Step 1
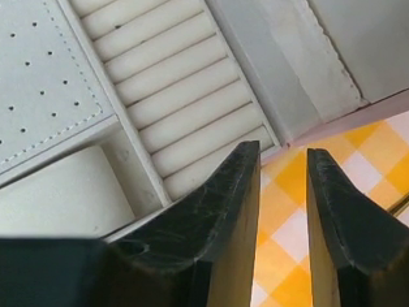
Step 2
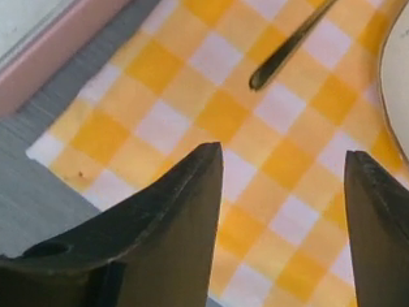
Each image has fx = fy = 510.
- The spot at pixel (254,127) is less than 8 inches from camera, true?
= No
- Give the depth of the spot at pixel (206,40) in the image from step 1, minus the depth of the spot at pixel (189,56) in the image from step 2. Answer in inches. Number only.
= -1.9
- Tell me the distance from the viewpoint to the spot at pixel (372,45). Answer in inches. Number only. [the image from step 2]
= 12.5
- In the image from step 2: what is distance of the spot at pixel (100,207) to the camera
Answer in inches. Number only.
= 12.5
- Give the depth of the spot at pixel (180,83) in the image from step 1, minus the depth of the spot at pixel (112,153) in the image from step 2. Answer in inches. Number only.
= -2.0
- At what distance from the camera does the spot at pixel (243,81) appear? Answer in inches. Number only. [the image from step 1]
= 10.3
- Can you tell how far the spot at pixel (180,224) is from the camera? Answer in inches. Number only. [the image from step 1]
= 3.6
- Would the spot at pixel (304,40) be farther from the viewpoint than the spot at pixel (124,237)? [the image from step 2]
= Yes
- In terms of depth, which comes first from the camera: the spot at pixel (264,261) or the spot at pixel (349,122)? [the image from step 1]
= spot at pixel (349,122)
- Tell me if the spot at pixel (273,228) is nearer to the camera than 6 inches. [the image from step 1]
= No
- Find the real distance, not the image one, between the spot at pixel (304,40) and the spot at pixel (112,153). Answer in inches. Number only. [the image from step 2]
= 5.3
